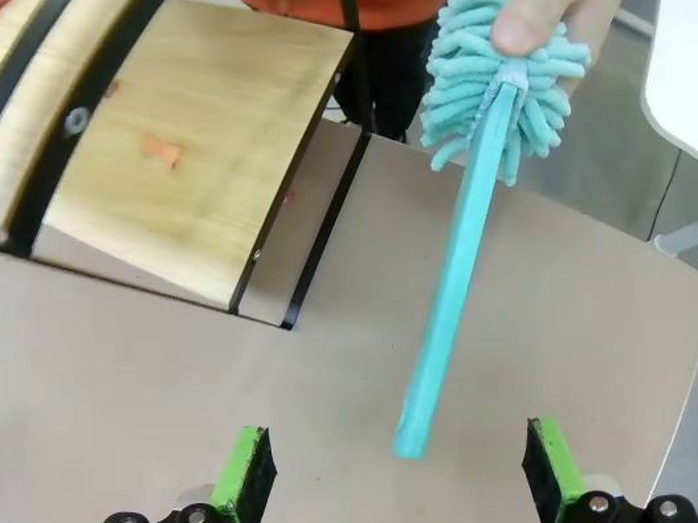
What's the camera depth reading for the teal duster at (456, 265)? 18.7 centimeters
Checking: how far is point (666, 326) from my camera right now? 40.0 centimeters
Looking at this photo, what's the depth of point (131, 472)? 42.3 centimeters
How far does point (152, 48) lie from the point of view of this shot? 32.1 centimeters
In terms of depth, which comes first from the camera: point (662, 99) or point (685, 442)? point (662, 99)
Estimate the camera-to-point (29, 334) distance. 46.0 centimeters
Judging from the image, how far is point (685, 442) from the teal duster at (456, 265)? 151.3 centimeters
